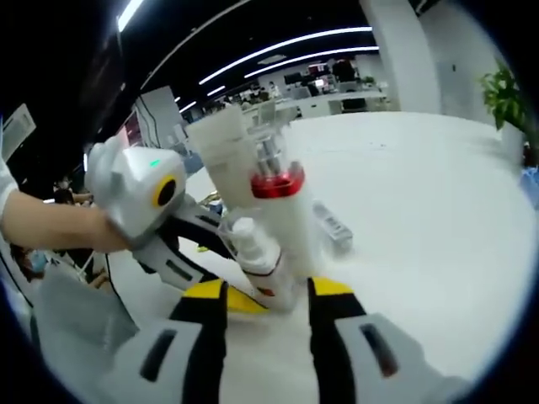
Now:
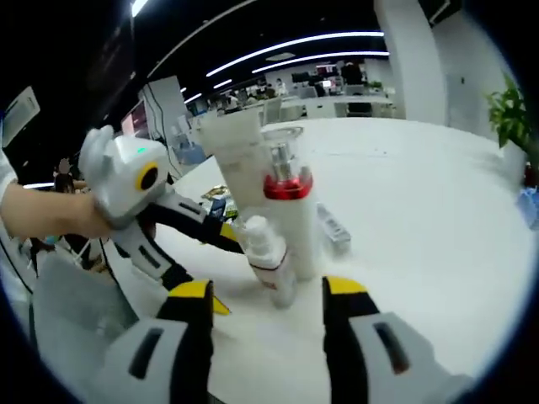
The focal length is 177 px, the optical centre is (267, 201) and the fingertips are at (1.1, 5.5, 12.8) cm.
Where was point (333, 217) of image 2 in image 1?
[333, 215]
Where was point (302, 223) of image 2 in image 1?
[296, 222]
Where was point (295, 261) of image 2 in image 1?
[292, 263]
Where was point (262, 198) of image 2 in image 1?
[251, 198]
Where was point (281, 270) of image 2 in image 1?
[277, 274]
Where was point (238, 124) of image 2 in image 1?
[221, 121]
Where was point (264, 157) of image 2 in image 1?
[249, 153]
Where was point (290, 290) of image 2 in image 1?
[290, 295]
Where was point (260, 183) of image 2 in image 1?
[248, 182]
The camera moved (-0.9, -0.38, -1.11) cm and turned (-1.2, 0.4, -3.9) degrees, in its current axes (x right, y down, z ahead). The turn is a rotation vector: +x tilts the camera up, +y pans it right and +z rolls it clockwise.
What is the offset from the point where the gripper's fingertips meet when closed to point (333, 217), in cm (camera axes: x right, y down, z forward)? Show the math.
In image 1: (333, 215)
Lens distortion: small
Corrected for the turn = (333, 215) rotated by (1.2, -0.4, 3.9) degrees = (331, 216)
Shift in x = 331 − 333 = -2 px, too small to triangulate
Depth ≈ 22.8 cm
Right of the camera ≈ 9.0 cm
Down from the camera ≈ 2.2 cm
From the fingertips = (right, down, depth) − fingertips = (9.0, 2.2, 22.8) − (1.1, 5.5, 12.8) = (7.9, -3.3, 10.0) cm
Would the fingertips close on that exact spot? no
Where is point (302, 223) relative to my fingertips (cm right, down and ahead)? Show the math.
In image 1: (296, 222)
Lens distortion: small
Corrected for the turn = (296, 222) rotated by (1.2, -0.4, 3.9) degrees = (293, 220)
Shift in x = 293 − 302 = -9 px, too small to triangulate
Depth ≈ 14.5 cm
Right of the camera = (x − centre x) × depth ÷ focal length = (302 − 267) × 14.5 ÷ 177 = 2.9 cm
Down from the camera = (y − centre y) × depth ÷ focal length = (223 − 201) × 14.5 ÷ 177 = 1.8 cm
From the fingertips = (right, down, depth) − fingertips = (2.9, 1.8, 14.5) − (1.1, 5.5, 12.8) = (1.8, -3.7, 1.7) cm
Would the fingertips close on that exact spot? no
